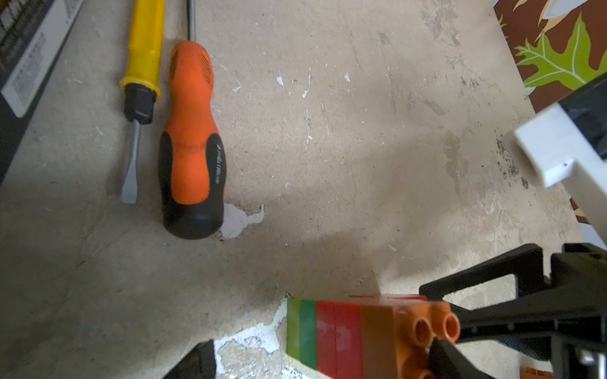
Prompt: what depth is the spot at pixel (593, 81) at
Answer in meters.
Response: Depth: 0.107 m.

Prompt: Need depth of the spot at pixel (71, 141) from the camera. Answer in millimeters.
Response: Estimated at 149 mm.

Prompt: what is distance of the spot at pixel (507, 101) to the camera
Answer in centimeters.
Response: About 40.7 cm.

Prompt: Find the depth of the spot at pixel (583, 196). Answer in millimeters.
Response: I'd estimate 118 mm.

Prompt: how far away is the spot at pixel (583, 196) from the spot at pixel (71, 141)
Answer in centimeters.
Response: 25.4 cm

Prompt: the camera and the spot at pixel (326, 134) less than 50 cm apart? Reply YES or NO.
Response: YES

